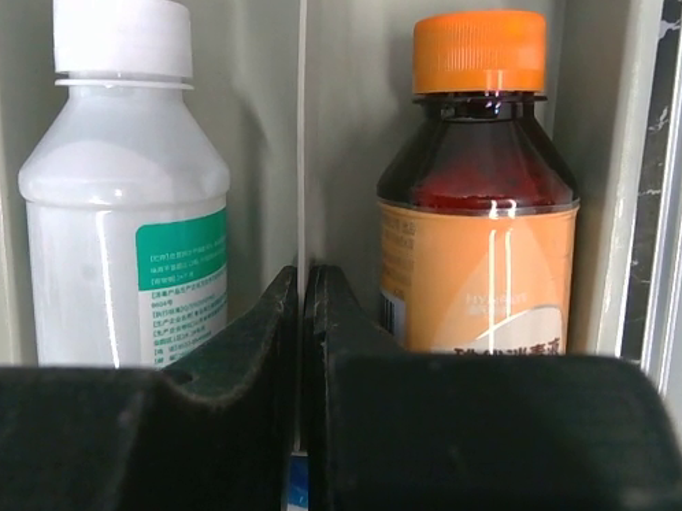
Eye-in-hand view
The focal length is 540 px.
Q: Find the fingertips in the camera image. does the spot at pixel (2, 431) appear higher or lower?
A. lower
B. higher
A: A. lower
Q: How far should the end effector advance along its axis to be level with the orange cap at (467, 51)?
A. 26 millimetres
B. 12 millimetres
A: B. 12 millimetres
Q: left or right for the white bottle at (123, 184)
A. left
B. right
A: A. left
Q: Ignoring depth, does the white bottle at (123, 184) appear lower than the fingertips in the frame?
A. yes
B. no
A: B. no
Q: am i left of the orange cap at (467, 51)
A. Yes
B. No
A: A. Yes
